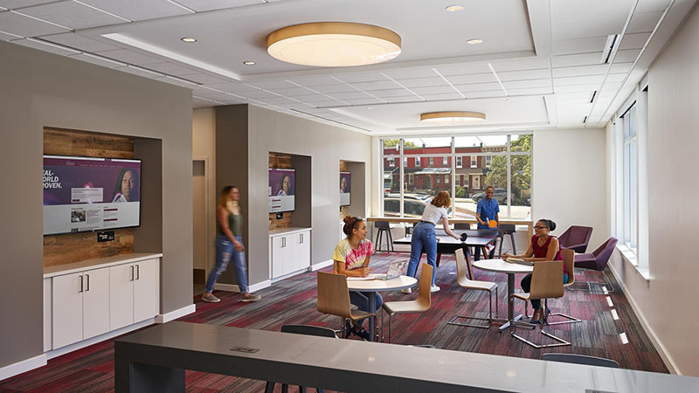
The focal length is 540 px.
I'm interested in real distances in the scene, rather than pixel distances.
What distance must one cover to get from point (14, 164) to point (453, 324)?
510 cm

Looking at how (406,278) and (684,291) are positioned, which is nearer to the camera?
(684,291)

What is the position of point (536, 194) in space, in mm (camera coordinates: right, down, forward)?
(4609, -54, 13336)

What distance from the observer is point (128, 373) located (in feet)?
7.90

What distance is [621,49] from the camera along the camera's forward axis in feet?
17.3

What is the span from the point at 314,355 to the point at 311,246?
8.76m

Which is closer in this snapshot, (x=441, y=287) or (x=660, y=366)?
(x=660, y=366)

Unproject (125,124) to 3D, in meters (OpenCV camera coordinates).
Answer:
(-2.58, -0.83, 6.25)

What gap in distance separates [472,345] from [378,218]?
28.0 feet

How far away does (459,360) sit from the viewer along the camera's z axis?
2.07 m

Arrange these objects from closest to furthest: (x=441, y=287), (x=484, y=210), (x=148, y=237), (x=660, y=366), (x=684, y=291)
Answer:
(x=684, y=291), (x=660, y=366), (x=148, y=237), (x=441, y=287), (x=484, y=210)

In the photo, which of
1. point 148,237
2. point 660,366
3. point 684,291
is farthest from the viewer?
point 148,237

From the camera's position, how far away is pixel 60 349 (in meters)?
5.52

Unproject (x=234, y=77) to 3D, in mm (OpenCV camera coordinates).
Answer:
(-1432, -1486, 6758)

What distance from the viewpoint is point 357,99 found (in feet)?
28.0

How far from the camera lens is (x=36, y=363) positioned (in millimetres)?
5129

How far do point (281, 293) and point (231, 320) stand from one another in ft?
6.03

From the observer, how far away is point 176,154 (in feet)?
23.1

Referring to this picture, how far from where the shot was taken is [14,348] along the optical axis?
4.95m

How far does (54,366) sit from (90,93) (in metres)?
2.79

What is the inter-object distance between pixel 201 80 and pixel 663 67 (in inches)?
203

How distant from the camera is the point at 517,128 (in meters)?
13.2
